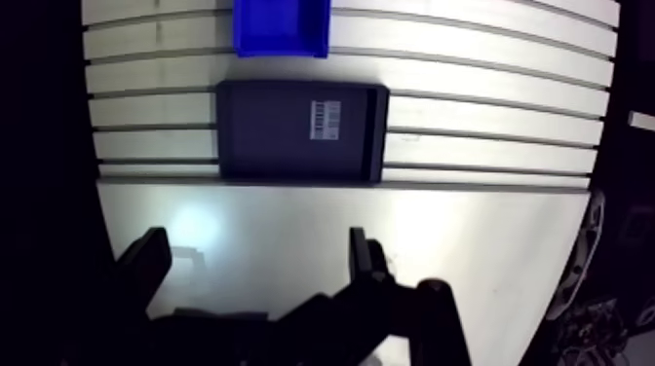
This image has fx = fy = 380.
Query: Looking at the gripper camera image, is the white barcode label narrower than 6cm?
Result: Yes.
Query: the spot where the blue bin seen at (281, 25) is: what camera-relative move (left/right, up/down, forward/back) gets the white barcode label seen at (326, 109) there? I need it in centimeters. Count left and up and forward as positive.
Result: [+5.4, +9.8, -4.4]
